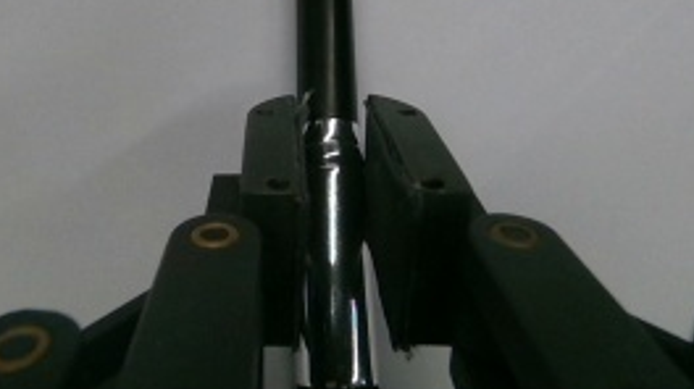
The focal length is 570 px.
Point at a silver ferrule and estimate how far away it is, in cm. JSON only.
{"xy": [337, 356], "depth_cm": 8.0}
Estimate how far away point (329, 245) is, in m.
0.086
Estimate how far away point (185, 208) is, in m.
0.112
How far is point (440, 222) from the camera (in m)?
0.072
